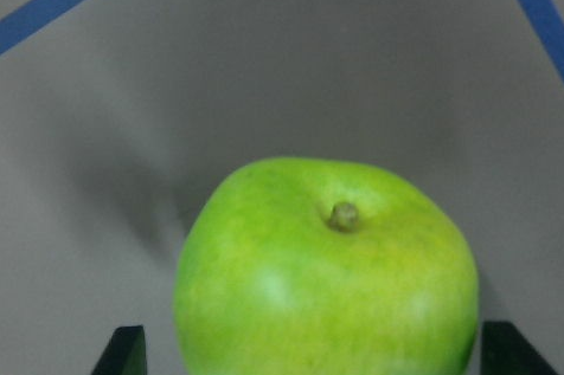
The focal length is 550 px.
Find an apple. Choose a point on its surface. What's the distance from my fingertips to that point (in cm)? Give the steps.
Where the fingertips would meet: at (309, 336), depth ≈ 16.0 cm
Apple: at (326, 302), depth ≈ 14.2 cm
Ahead = object depth - fingertip depth = 14.2 - 16.0 = -1.8 cm
Right of the fingertips ≈ 0.3 cm
Down from the fingertips ≈ -1.5 cm
Total distance = √(ahead² + right² + down²) = √((-1.8)² + 0.3² + (-1.5)²) = 2.4 cm
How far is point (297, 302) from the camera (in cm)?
14.3
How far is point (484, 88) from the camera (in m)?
0.196
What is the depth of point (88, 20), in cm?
19.5
